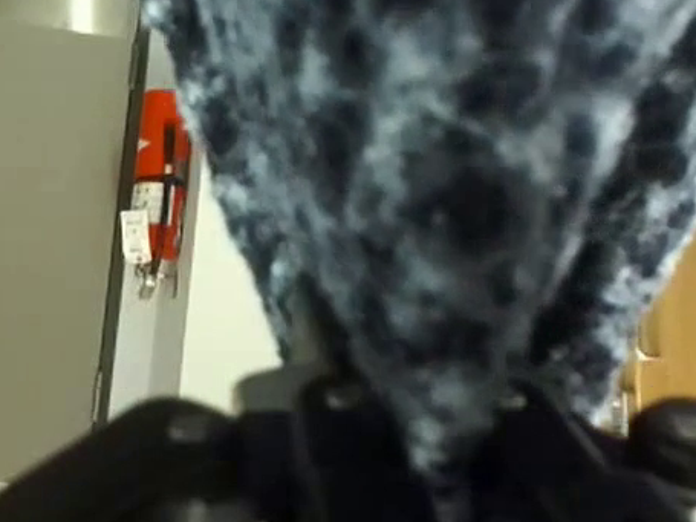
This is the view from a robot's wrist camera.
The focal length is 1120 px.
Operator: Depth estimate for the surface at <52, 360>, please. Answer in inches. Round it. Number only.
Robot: 98
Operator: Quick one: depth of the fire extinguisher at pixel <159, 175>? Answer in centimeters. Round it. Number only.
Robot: 250
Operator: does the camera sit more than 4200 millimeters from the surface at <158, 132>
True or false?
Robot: False
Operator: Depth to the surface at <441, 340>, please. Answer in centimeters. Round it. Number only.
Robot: 11
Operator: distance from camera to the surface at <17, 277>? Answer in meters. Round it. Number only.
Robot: 2.49
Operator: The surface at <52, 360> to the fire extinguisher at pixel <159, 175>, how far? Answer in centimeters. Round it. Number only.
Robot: 49
